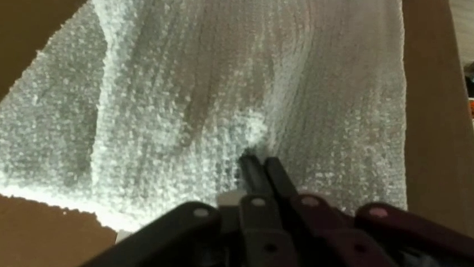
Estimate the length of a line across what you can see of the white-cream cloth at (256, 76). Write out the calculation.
Actual size ≈ 17.7 cm
Edges: (22, 76), (403, 76)
Size in pixels = 403 - 22 = 381 px
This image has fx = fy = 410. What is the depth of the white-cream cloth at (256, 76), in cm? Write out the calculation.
Depth = focal length × actual size / size in pixels = 410 × 17.7 / 381 = 19.0 cm
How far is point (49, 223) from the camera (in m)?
0.51
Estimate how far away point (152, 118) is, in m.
0.16
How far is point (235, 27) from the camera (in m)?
0.18
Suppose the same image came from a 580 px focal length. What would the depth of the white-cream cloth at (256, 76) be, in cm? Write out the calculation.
Depth = focal length × actual size / size in pixels = 580 × 17.7 / 381 = 26.9 cm
